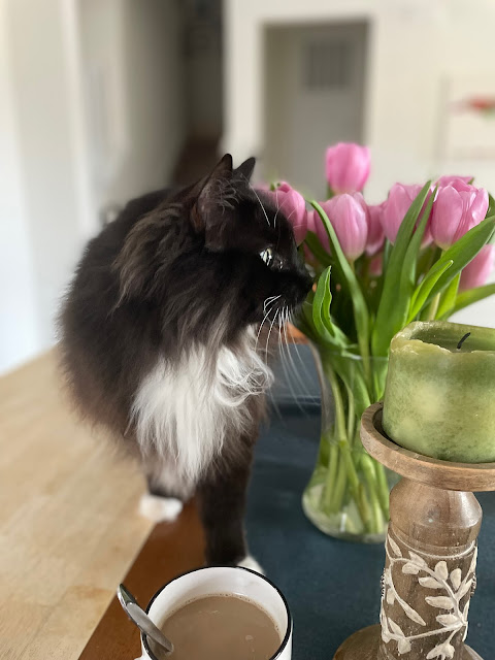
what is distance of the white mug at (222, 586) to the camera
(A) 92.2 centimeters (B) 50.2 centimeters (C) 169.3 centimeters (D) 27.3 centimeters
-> (B) 50.2 centimeters
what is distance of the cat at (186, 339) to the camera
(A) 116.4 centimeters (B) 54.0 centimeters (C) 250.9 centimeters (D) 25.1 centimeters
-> (B) 54.0 centimeters
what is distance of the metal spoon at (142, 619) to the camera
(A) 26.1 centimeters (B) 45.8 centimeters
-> (B) 45.8 centimeters
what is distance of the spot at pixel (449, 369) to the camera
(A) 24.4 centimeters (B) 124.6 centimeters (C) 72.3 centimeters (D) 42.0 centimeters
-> (D) 42.0 centimeters
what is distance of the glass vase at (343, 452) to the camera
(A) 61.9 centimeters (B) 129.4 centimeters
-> (A) 61.9 centimeters
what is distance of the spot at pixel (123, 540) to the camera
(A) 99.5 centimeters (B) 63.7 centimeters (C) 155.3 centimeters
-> (B) 63.7 centimeters
